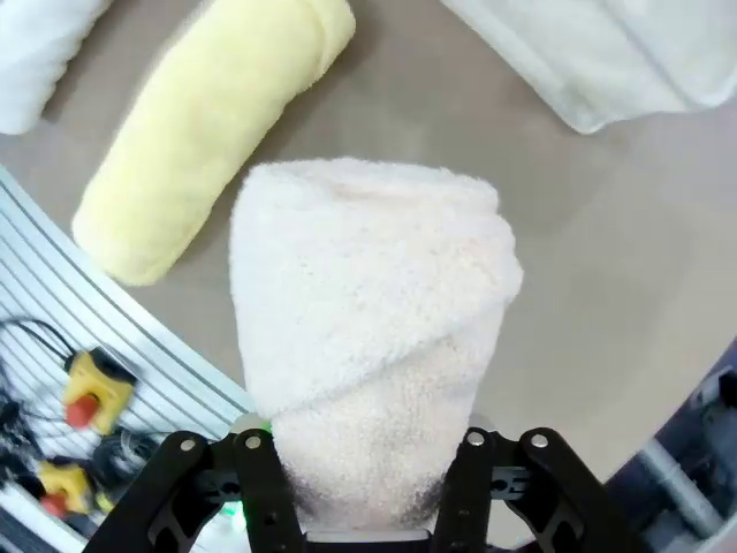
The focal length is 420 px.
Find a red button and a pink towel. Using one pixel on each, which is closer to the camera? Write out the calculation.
Red button: at (86, 398), depth ≈ 39.8 cm
Pink towel: at (369, 334), depth ≈ 8.5 cm
Depths: 8.5 < 39.8
Answer: pink towel
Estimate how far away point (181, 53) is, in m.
0.182
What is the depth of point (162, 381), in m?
0.472
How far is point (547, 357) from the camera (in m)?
0.318
